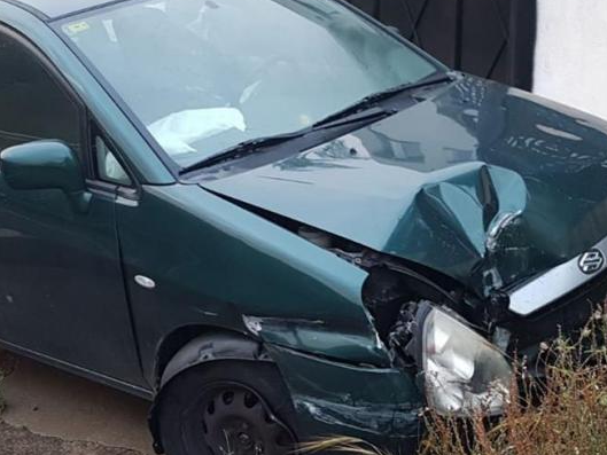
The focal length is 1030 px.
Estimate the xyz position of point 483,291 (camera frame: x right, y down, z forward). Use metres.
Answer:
(0.54, 0.19, 3.07)

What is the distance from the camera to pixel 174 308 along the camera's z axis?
3431mm

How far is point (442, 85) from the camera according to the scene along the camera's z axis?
4.40m

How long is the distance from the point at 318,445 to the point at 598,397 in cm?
91

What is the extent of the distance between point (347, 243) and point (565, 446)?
1.00 metres

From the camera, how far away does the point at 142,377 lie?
371 cm

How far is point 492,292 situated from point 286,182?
2.55 ft

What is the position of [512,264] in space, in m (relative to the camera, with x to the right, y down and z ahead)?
(0.64, 0.11, 3.12)

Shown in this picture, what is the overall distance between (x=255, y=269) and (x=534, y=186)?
0.96 meters

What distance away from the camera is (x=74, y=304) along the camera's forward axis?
3.83 m

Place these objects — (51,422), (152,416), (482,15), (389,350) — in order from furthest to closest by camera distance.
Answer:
(482,15) → (51,422) → (152,416) → (389,350)

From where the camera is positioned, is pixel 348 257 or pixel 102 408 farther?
pixel 102 408

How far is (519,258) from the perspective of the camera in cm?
313

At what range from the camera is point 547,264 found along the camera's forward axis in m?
3.16

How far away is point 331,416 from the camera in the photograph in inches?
121

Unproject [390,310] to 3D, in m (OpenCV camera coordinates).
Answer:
(0.26, 0.25, 3.09)

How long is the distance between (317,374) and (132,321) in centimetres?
84

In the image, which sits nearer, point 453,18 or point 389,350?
point 389,350

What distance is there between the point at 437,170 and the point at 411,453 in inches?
36.8

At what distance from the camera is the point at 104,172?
365cm

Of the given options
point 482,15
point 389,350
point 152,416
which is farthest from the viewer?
point 482,15

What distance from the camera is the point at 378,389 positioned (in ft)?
9.79

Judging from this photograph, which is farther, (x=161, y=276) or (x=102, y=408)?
(x=102, y=408)
